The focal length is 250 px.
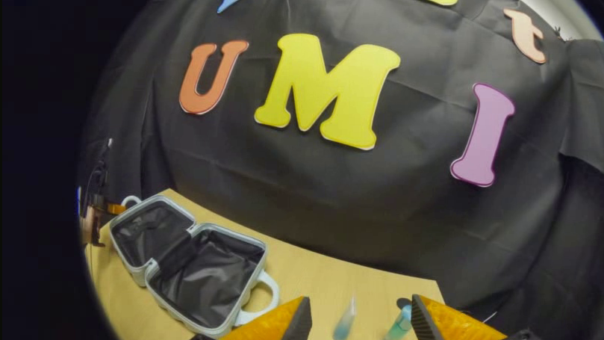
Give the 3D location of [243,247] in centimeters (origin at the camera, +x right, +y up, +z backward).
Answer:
(-15.7, -21.5, -56.4)

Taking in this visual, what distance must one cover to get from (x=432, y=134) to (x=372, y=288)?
0.483 meters

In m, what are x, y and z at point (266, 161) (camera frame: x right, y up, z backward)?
(-0.104, 0.028, -0.693)

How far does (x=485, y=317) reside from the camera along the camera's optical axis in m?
0.557

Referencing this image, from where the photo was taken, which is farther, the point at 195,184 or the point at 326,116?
the point at 195,184

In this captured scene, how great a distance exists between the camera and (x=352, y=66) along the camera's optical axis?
592mm

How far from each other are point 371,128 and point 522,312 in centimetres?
96.0

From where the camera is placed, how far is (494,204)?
1.657 feet

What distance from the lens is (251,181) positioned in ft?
2.361

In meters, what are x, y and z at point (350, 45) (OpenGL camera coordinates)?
(0.112, 0.413, -0.591)

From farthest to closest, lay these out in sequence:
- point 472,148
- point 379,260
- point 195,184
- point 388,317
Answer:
point 195,184 > point 379,260 > point 472,148 > point 388,317

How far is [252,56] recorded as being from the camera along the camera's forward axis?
644mm

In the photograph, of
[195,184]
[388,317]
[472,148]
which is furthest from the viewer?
[195,184]

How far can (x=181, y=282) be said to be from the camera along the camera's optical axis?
0.433 m

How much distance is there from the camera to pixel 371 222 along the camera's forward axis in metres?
0.614

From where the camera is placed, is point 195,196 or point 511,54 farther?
point 195,196

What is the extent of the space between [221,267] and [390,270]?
492mm

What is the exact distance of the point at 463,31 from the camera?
18.68 inches

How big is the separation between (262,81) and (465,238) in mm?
802

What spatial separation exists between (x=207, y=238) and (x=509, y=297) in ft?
3.659

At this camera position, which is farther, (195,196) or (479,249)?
(195,196)

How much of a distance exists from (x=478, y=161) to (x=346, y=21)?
2.008 feet

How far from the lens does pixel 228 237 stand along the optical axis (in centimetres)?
58.2
